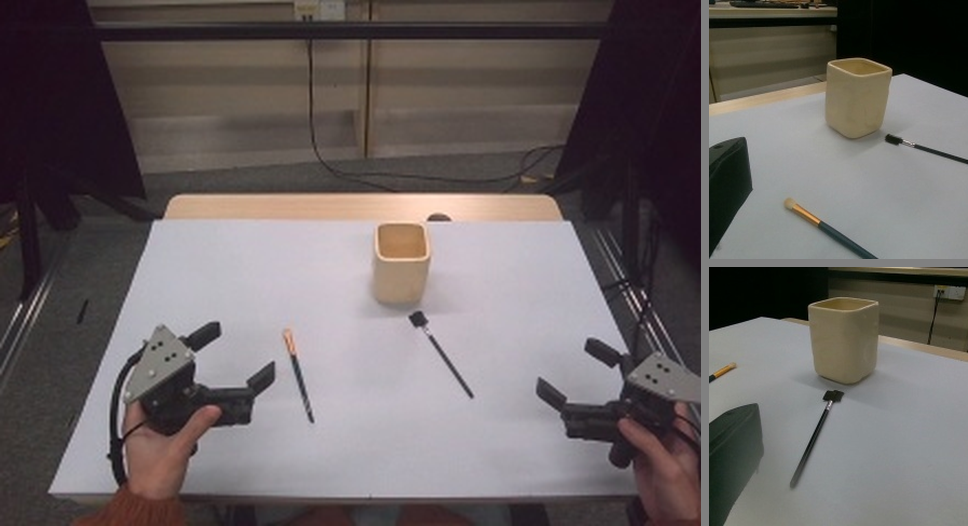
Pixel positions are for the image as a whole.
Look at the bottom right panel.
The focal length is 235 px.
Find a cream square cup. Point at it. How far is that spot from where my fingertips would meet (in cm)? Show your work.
Where the fingertips would meet: at (872, 409), depth ≈ 11.2 cm
Cream square cup: at (844, 339), depth ≈ 30.9 cm
Forward = object depth - fingertip depth = 30.9 - 11.2 = 19.7 cm
Right of the fingertips ≈ -2.2 cm
Down from the fingertips ≈ -8.0 cm
Straight-line distance = √(forward² + right² + down²) = √(19.7² + (-2.2)² + (-8.0)²) = 21.4 cm
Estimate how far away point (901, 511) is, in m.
0.185
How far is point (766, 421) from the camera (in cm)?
28.5
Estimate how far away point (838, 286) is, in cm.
169.1
